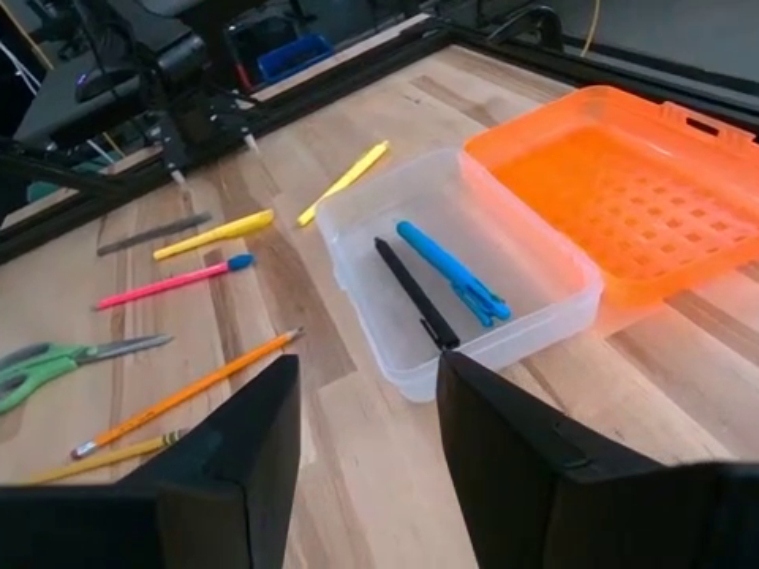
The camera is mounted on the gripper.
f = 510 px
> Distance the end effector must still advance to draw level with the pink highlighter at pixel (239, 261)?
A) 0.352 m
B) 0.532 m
A)
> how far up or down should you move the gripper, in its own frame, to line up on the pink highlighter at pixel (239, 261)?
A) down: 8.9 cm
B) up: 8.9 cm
A)
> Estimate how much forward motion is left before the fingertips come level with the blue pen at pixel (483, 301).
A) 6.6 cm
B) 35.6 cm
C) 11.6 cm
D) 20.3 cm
D)
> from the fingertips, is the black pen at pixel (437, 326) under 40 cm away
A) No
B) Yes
B)
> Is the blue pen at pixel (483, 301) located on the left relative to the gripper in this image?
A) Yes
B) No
B)
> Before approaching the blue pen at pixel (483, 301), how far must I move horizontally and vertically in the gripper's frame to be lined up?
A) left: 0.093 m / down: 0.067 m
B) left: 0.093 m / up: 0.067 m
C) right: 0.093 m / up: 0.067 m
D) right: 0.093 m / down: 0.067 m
D)
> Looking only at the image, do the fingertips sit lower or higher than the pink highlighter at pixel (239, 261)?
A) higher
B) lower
B)
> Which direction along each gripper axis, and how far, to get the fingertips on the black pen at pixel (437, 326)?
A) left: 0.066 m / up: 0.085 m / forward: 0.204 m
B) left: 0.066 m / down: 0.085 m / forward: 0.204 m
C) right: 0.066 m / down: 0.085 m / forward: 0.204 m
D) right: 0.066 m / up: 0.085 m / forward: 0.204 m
C)
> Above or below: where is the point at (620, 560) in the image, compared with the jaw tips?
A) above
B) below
B)
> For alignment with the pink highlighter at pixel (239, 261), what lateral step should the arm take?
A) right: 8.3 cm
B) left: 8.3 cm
B)
